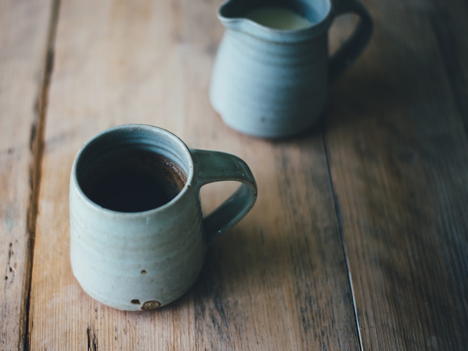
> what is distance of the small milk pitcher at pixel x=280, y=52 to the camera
56.0 centimetres from the camera.
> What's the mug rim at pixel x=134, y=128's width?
Just about 7.3 centimetres.
